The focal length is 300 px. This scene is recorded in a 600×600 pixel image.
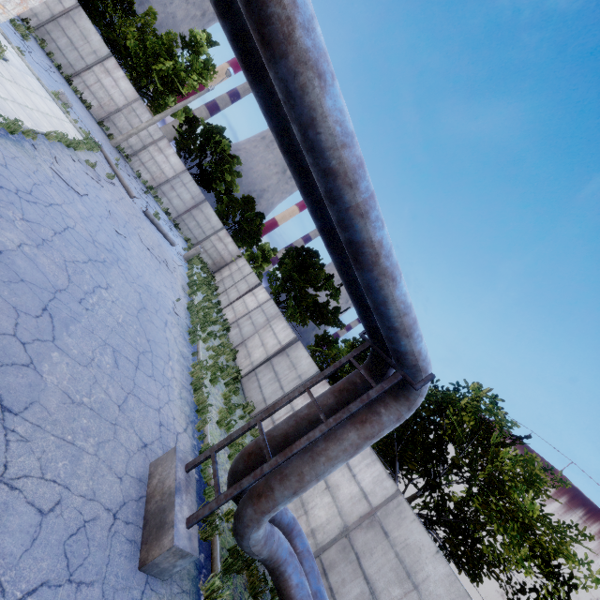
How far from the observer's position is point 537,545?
8711 mm

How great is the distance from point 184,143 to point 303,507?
35027mm

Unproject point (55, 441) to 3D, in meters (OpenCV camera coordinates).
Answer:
(-3.45, 2.00, 4.24)

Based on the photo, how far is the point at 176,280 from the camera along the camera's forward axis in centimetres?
1605

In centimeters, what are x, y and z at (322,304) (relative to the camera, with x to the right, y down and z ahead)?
(181, 33, 2367)

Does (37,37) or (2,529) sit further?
(37,37)

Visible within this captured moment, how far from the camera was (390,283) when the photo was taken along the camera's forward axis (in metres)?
3.99

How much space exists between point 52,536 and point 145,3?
100 metres

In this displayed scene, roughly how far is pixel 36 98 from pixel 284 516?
18130mm

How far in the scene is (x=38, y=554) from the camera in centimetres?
327

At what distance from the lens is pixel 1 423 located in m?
3.72

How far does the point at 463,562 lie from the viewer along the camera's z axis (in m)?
10.2

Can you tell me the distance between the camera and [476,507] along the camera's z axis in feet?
31.4

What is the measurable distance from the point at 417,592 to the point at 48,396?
858 centimetres

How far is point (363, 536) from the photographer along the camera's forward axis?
8.05m

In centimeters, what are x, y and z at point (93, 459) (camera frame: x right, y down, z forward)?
(-319, 246, 462)

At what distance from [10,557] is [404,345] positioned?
16.9 ft

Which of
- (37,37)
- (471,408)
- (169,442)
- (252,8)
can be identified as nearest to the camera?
(252,8)

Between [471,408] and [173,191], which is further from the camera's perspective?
[173,191]

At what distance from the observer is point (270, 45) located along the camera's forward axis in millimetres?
2664

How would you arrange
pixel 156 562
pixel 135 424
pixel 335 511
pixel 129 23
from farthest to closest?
1. pixel 129 23
2. pixel 335 511
3. pixel 135 424
4. pixel 156 562

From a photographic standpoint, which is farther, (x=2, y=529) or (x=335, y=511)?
(x=335, y=511)

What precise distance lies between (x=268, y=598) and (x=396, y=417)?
5315mm
